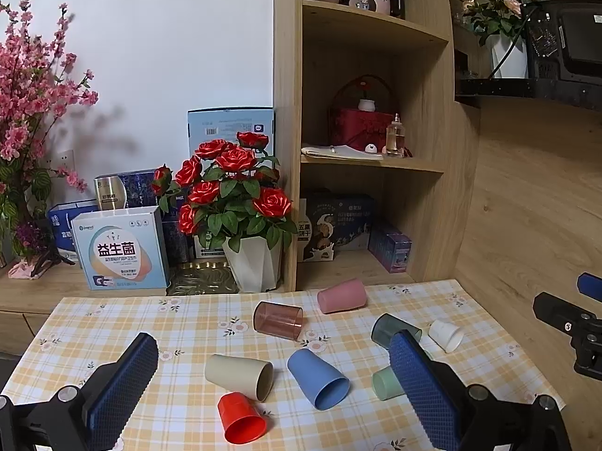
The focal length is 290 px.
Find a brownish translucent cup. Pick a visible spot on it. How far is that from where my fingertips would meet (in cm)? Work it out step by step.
Where the fingertips would meet: pixel (271, 325), depth ≈ 13.1 cm
Brownish translucent cup: pixel (272, 318), depth ≈ 58.2 cm
Forward = object depth − fingertip depth = 58.2 − 13.1 = 45.1 cm
Right of the fingertips ≈ 0.2 cm
Down from the fingertips ≈ 10.6 cm
Straight-line distance = √(forward² + right² + down²) = √(45.1² + 0.2² + 10.6²) = 46.3 cm
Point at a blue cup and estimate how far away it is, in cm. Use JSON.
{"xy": [314, 381], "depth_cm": 41.5}
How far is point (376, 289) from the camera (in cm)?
76.9
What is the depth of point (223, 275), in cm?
88.7
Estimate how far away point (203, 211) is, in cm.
61.5
